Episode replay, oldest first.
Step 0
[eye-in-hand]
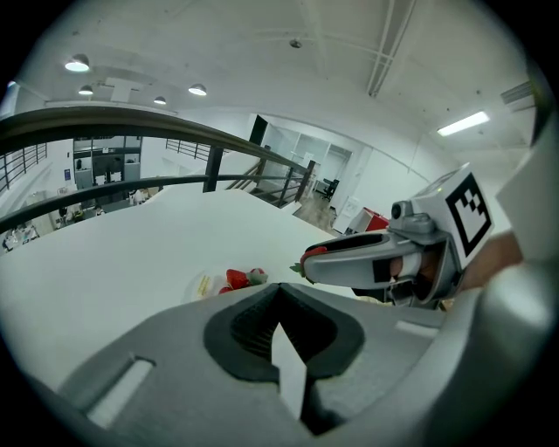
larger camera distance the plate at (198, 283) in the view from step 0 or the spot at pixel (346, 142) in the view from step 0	the spot at pixel (346, 142) in the view from step 0
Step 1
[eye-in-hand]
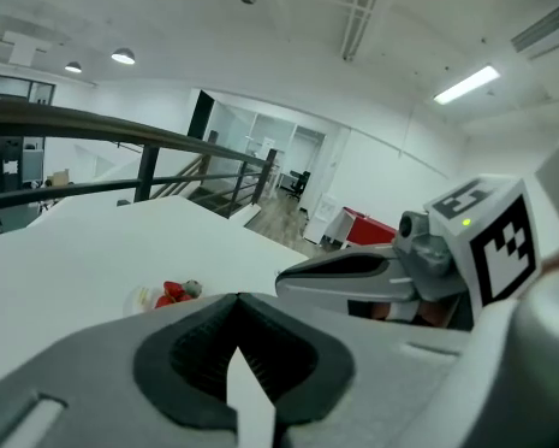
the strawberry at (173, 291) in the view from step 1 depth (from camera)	0.8 feet
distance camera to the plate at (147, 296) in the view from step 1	0.8 feet
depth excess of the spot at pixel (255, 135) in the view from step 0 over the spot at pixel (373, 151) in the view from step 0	5.7 feet
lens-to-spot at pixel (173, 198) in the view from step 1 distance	2.1 feet
